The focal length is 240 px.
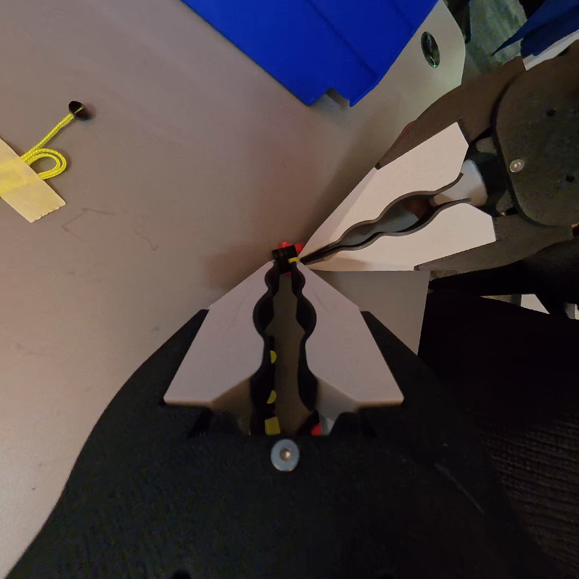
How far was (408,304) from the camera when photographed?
0.761 ft

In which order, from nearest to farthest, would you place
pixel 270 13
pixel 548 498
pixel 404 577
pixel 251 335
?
1. pixel 404 577
2. pixel 251 335
3. pixel 270 13
4. pixel 548 498

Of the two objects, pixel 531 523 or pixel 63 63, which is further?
pixel 531 523

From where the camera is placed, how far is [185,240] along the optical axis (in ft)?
0.441

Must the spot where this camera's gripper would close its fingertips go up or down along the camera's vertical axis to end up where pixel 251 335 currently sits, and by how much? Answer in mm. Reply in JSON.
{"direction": "down", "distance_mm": 30}

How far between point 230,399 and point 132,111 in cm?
14.8

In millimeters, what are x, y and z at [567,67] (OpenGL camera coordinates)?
(117, 94, -103)

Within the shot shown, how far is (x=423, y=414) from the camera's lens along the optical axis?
6.1cm

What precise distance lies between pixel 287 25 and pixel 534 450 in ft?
0.985

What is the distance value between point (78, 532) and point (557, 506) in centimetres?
24.1

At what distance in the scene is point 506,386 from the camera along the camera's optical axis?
0.625 ft

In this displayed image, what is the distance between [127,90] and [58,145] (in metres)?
0.044

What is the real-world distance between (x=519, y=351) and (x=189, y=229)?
279 millimetres

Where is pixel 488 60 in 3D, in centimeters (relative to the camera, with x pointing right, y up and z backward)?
(153.1, 176.4, -187.3)

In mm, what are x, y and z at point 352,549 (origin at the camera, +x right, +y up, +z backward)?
(10, -42, -39)

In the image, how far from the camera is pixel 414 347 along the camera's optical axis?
235mm

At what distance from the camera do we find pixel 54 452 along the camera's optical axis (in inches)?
4.16

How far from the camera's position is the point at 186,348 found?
0.260 ft

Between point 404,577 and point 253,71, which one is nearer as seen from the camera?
point 404,577

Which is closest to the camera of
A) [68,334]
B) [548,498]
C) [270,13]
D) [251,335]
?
[251,335]

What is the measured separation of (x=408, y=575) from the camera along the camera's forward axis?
37mm

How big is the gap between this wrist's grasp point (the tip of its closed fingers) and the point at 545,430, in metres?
0.204

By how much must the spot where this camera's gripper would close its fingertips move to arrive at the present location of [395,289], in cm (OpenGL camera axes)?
(9.7, -1.5, -7.1)

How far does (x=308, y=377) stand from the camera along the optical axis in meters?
0.074

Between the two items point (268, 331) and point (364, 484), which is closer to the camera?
point (364, 484)

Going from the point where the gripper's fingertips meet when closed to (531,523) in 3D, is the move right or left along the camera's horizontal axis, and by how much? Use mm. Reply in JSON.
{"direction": "right", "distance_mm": 148}

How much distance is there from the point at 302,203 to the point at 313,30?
0.089 metres
